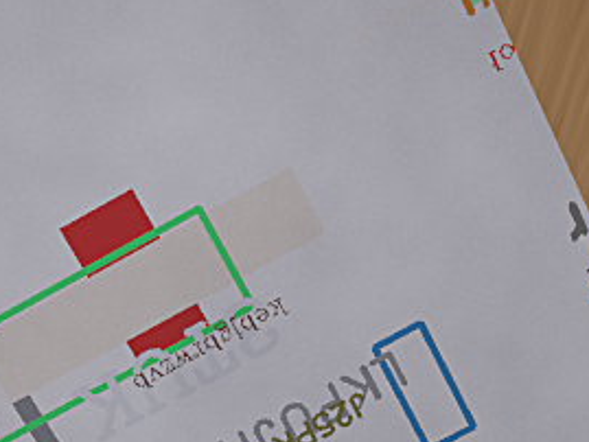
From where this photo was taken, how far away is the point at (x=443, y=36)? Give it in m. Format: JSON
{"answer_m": 0.212}
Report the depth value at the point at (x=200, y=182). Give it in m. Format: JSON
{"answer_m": 0.209}
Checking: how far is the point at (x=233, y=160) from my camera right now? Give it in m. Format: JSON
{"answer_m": 0.209}
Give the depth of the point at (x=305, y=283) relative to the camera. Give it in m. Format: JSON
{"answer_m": 0.214}
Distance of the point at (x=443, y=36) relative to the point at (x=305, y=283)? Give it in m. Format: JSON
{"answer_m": 0.066}
